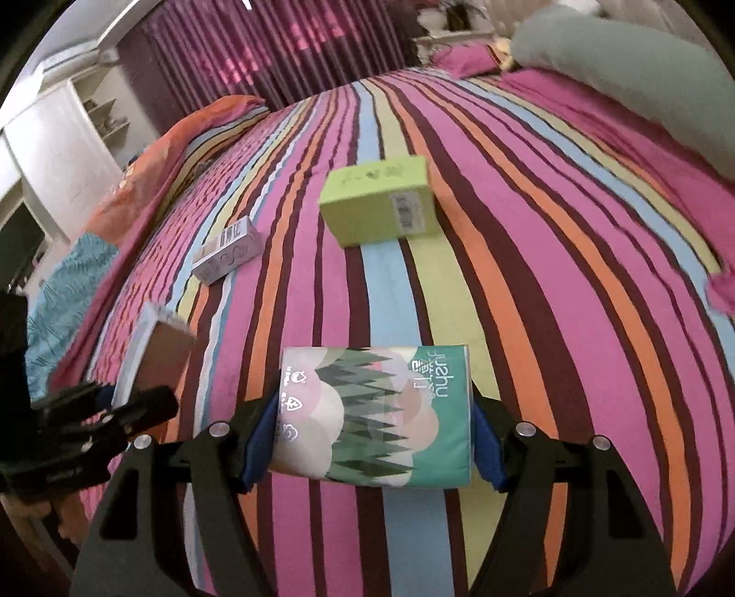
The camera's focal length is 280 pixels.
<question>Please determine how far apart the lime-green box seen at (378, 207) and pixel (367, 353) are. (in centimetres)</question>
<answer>About 13.9 centimetres.</answer>
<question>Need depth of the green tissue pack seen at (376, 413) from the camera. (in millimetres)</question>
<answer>About 90 millimetres.</answer>
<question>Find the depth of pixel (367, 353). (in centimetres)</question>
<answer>About 10.3 centimetres.</answer>
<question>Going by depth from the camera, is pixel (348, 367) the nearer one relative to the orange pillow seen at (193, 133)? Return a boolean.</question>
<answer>True</answer>
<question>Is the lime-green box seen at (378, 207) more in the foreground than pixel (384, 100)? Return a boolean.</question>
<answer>True</answer>
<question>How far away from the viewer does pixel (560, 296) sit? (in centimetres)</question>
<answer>About 15.2 centimetres.</answer>
